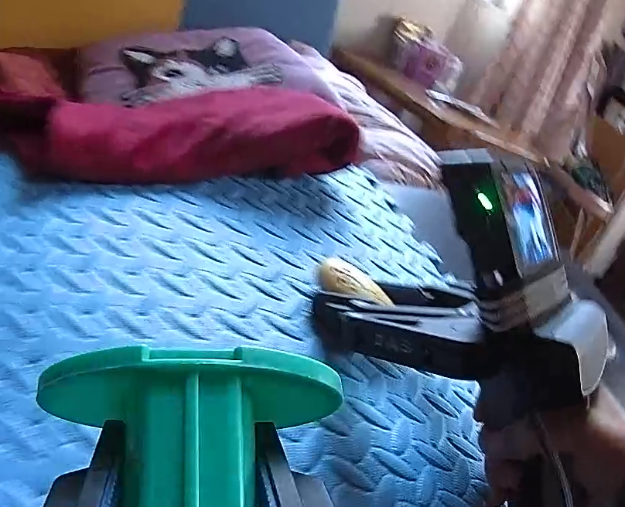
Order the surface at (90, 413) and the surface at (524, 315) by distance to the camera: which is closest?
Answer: surface at (90, 413)
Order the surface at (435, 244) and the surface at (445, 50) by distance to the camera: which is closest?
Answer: surface at (435, 244)
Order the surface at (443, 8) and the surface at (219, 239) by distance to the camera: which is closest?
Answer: surface at (219, 239)
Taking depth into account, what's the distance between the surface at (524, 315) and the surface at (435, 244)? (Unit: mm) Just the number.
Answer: 300
